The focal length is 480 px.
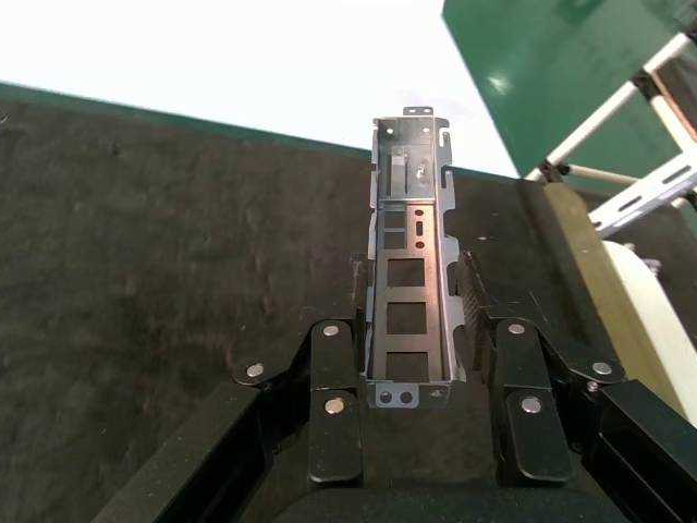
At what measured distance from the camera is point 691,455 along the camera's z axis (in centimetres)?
7.8

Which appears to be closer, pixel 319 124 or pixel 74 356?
pixel 74 356

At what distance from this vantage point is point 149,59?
1.094 feet

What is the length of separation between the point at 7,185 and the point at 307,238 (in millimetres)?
119

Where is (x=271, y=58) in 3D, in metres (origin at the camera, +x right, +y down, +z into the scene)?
(-0.065, -0.175, 0.414)

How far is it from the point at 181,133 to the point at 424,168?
0.12 m

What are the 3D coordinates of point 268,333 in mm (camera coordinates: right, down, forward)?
(-33, 30, 200)

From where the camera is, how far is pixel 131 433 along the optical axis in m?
0.16

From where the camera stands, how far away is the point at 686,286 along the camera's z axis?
3.769ft

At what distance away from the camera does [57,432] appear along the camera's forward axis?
0.15m

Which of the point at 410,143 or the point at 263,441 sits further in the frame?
the point at 410,143

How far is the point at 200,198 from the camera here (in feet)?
0.72

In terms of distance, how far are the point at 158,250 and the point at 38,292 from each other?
0.04 m

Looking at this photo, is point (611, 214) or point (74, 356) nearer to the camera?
point (74, 356)

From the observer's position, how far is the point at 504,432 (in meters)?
0.09

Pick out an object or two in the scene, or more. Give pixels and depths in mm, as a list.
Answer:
- black container (120, 251): 192 mm

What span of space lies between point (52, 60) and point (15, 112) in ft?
0.31

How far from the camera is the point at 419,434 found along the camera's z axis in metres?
0.21
